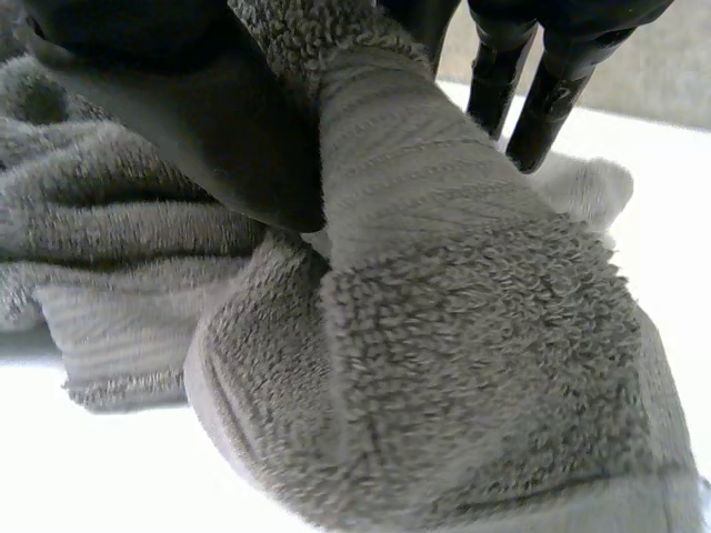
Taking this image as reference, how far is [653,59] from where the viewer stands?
524 millimetres

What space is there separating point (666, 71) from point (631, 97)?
4.2cm

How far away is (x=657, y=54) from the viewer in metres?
0.52

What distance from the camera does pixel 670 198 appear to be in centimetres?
37.7

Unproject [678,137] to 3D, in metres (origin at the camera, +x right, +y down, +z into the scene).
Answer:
(0.377, -0.145, 0.501)

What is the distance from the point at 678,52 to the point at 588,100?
10.3cm

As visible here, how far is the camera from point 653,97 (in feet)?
1.77

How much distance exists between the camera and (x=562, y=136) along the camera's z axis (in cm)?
49.5

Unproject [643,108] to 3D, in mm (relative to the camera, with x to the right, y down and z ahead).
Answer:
(371, -196, 550)

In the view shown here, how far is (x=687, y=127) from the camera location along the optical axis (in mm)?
530

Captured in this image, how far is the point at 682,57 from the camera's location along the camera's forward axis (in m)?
0.51

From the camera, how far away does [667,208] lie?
36.2 centimetres

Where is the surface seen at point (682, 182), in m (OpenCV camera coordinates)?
(0.308, -0.075, 0.403)

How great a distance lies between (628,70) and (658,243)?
34.2cm

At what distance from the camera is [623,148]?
46.7cm
